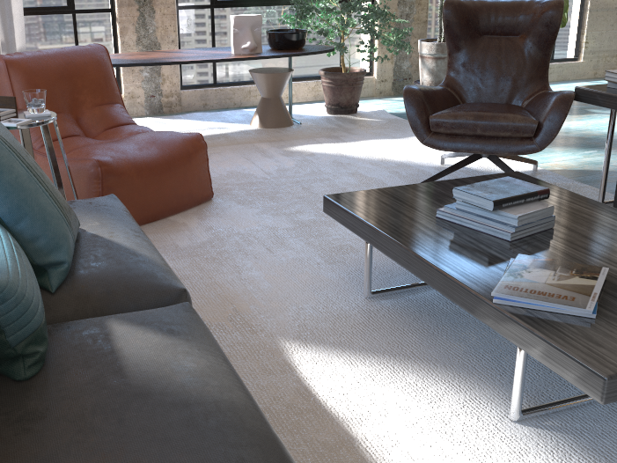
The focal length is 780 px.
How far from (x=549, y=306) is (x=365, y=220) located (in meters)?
0.84

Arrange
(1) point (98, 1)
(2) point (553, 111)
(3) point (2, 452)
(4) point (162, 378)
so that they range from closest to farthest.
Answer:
(3) point (2, 452) → (4) point (162, 378) → (2) point (553, 111) → (1) point (98, 1)

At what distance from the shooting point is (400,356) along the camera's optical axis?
2.43 m

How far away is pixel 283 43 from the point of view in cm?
565

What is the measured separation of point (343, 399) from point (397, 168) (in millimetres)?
2587

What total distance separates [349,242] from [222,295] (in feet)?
2.47

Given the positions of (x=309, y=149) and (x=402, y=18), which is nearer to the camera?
(x=309, y=149)

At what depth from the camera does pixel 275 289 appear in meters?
2.92

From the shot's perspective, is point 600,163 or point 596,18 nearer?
point 600,163

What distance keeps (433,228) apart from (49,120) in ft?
4.95

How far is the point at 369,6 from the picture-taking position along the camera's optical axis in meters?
5.70

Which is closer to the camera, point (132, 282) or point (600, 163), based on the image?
point (132, 282)

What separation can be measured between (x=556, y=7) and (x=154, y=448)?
3698 mm

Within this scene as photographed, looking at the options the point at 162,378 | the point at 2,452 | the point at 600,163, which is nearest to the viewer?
the point at 2,452

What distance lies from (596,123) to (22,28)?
4194 mm

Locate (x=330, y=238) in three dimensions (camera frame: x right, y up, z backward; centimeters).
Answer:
(10, -3, -346)

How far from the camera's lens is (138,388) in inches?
59.9

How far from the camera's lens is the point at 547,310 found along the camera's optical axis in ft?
6.69

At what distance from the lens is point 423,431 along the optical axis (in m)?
2.06

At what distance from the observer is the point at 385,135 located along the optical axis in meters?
5.43

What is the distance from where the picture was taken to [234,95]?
6491 millimetres

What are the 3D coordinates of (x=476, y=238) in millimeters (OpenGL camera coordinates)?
(541, -25, -2554)

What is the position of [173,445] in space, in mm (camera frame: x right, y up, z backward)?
(-236, -376, -1350)
